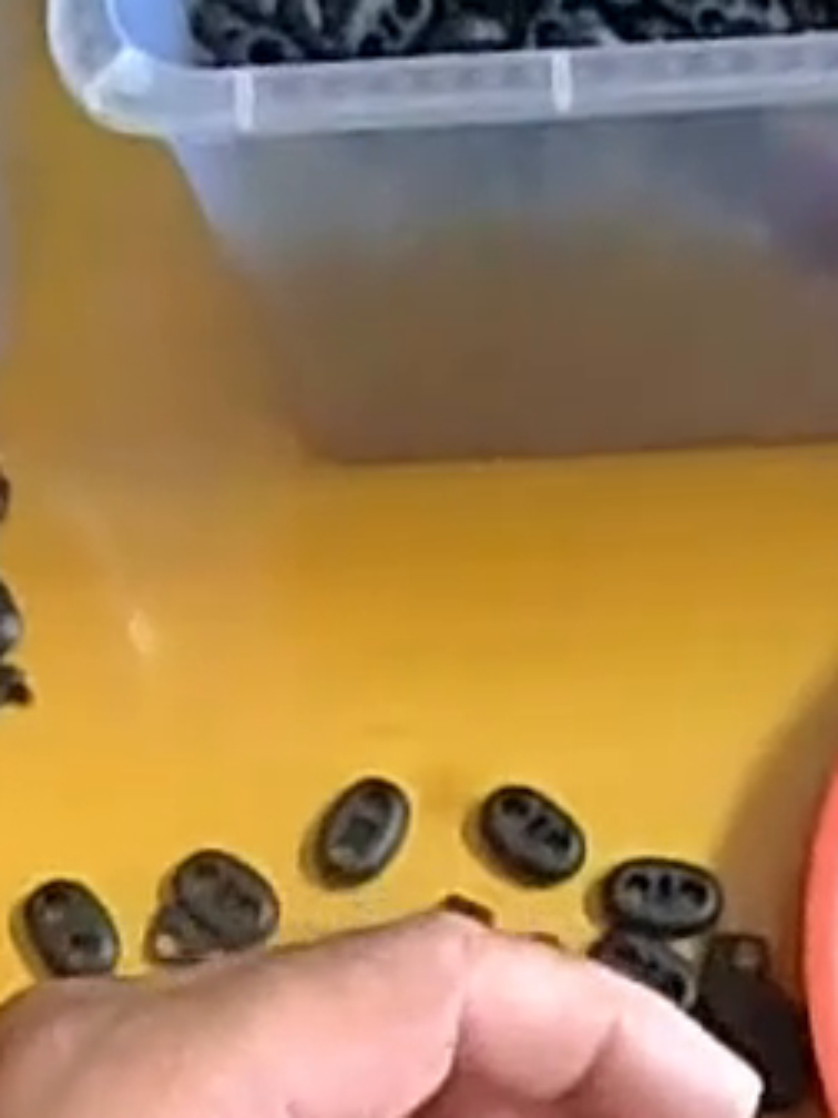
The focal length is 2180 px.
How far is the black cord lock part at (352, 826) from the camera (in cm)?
41.9
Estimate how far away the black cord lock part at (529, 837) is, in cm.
41.7
